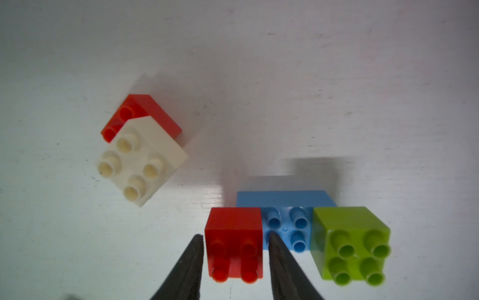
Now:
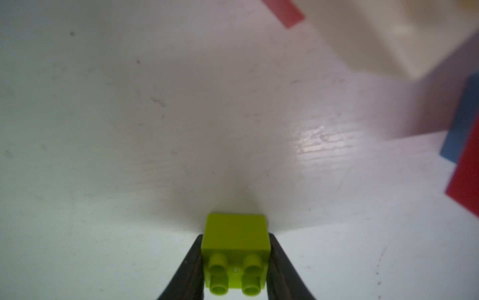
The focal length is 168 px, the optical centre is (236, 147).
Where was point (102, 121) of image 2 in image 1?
[63, 182]
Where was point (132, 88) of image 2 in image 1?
[83, 169]
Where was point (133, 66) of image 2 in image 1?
[85, 160]
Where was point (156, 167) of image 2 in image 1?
[89, 211]
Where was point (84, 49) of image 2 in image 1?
[63, 149]
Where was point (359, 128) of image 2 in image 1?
[196, 208]
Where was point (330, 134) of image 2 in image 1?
[183, 208]
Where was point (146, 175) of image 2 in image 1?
[82, 215]
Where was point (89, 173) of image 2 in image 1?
[48, 209]
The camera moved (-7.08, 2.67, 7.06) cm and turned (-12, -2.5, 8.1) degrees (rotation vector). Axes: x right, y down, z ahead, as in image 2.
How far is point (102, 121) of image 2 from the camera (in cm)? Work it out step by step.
Same point in image 1: (63, 182)
Lens distortion: small
With the camera's turn undone = (63, 182) rotated by (12, 2.5, -8.1) degrees = (87, 167)
Disparity in y = 167 - 121 = 46 px
Pixels from centre = 167 - 147 = 20 px
Depth = (focal length * move down - pixels from centre * move ahead) / disparity = (168 * 2.67 - 20 * 7.06) / 46 = (448.56 - 141.2) / 46 = 307.36 / 46 = 6.7 cm
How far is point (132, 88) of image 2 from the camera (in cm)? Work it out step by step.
Same point in image 1: (83, 169)
Lens distortion: small
With the camera's turn undone = (83, 169) rotated by (12, 2.5, -8.1) degrees = (100, 153)
Disparity in y = 153 - 88 = 65 px
Pixels from centre = 153 - 147 = 6 px
Depth = (focal length * move down - pixels from centre * move ahead) / disparity = (168 * 2.67 - 6 * 7.06) / 65 = (448.56 - 42.36) / 65 = 406.2 / 65 = 6.2 cm
